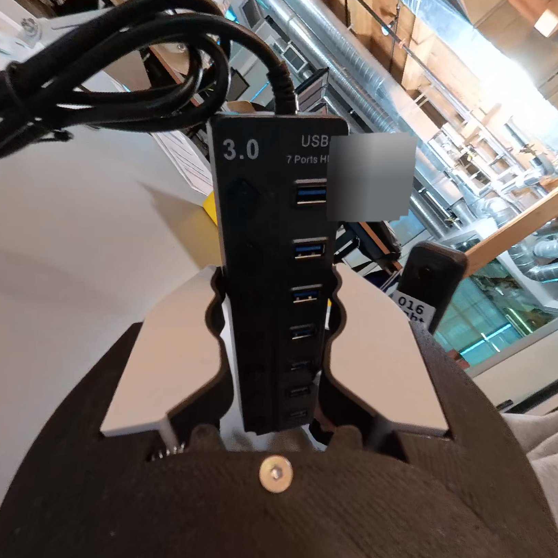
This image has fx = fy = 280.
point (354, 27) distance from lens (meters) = 4.66
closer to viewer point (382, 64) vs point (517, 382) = point (517, 382)
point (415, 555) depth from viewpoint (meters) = 0.04
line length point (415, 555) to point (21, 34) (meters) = 0.53
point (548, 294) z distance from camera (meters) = 3.54
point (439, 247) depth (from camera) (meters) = 0.22
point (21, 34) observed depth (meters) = 0.32
